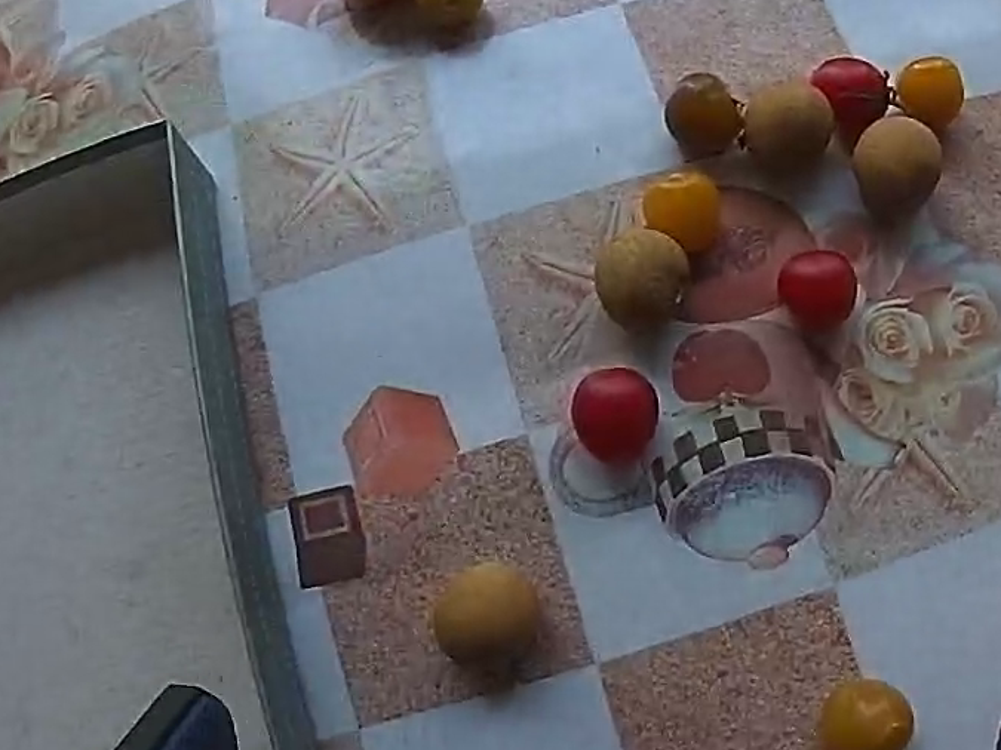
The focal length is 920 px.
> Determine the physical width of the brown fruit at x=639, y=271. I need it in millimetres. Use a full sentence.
In reality, the brown fruit at x=639, y=271 is 26 millimetres wide.
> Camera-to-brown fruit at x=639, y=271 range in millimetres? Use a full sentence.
In this image, the depth of the brown fruit at x=639, y=271 is roughly 231 millimetres.
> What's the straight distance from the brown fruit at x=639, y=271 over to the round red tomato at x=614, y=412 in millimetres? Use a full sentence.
The direct distance between the brown fruit at x=639, y=271 and the round red tomato at x=614, y=412 works out to 37 millimetres.
